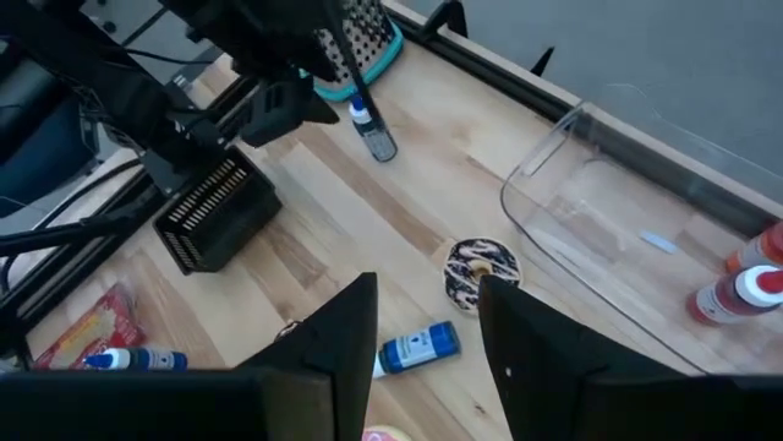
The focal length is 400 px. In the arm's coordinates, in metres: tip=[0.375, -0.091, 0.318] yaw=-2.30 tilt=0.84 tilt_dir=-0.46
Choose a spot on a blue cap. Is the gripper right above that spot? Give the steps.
Blue cap: at (357, 103)
Where the gripper would land: (498, 377)
Gap right in the image ≈ -0.119 m
Gap up in the image ≈ 0.283 m
Image right, in the arm's axes = (cos(yaw), sin(yaw)) = (cos(-2.30), sin(-2.30)) = (-0.666, -0.746)
Image up, in the arm's axes = (-sin(yaw), cos(yaw)) = (0.746, -0.666)
Move = gap right × image right + gap up × image up = -0.119 × (-0.666, -0.746) + 0.283 × (0.746, -0.666) = (0.290, -0.100) m
Goal = tip + move = (0.375, -0.091) + (0.290, -0.100) = (0.665, -0.191) m
Length of the move = √(0.290² + (-0.100)²) = 0.307 m
Lined up (within 0.02 m)? 0.307 ≥ 0.02, so no
